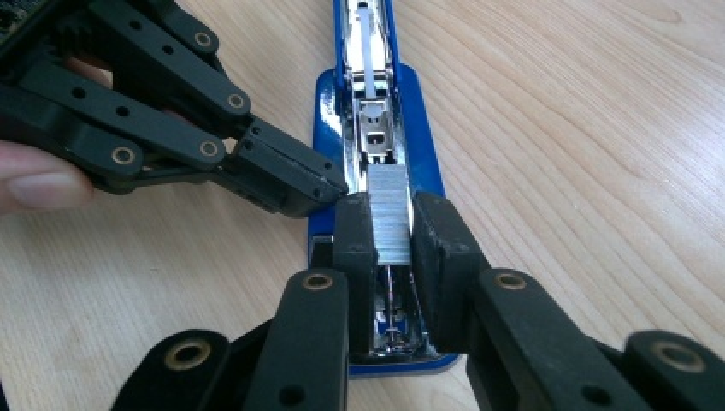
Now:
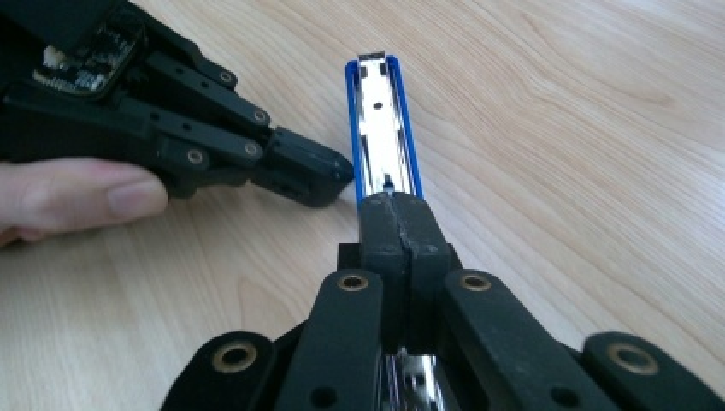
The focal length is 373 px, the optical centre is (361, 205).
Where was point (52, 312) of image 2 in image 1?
hidden
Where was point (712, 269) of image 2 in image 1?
[628, 105]
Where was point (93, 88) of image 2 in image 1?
out of view
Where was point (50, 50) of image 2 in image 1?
out of view
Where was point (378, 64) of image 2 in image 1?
out of view
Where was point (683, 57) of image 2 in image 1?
out of view
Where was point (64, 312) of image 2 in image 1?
hidden
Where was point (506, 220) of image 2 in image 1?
[466, 62]
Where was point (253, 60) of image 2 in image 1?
out of view
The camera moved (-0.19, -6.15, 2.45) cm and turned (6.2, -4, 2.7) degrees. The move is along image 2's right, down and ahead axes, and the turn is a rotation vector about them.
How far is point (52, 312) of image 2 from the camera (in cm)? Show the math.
Same point in image 1: hidden, so can't triangulate
Depth ≈ 16.9 cm
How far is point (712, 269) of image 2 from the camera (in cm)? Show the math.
Same point in image 1: (628, 105)
Lens distortion: small
Without the rotation = (628, 105) rotated by (-6.2, 4, -2.7) degrees = (658, 130)
Disparity in y = 130 − 269 = -139 px
Pixels from centre = 130 − 205 = -75 px
Depth = (focal length × move down − pixels from centre × move ahead) / disparity = (373 × (-6.15) − (-75) × 2.45) / (-139) = (-2293.95 − (-183.75)) / (-139) = -2110.2 / (-139) = 15.2 cm
